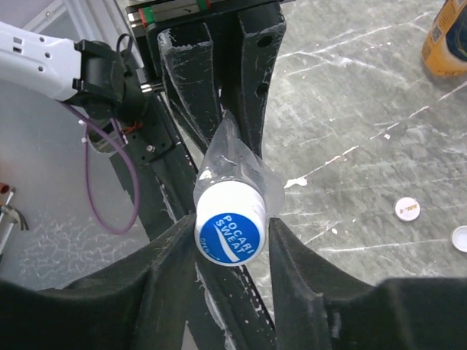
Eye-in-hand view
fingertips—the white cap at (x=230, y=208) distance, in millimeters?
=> Approx. 19 mm.
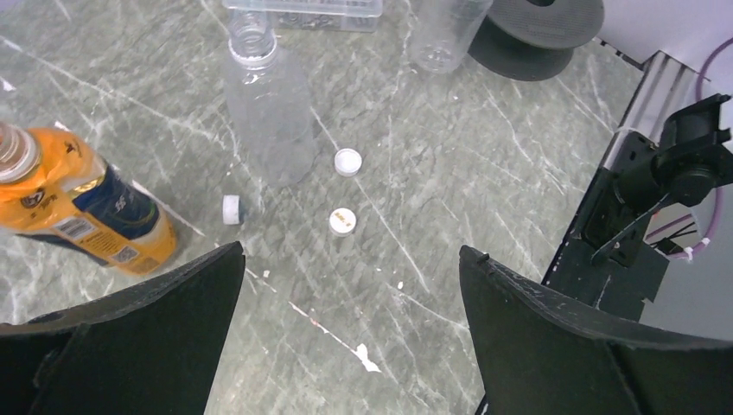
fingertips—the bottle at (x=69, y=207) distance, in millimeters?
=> Approx. 195 mm.
